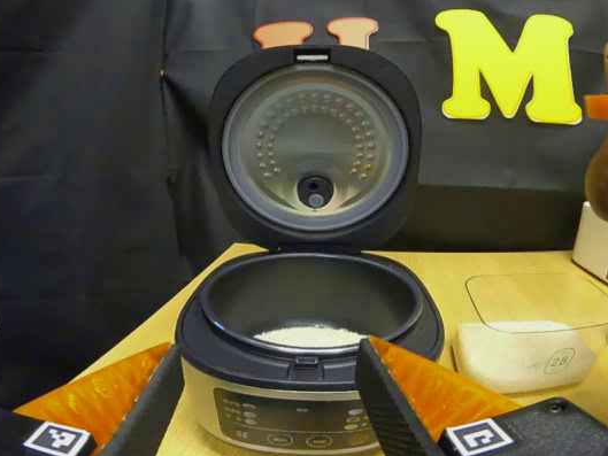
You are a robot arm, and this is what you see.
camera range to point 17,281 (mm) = 670
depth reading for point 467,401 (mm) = 93
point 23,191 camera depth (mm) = 648
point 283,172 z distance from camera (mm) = 373
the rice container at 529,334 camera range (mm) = 273
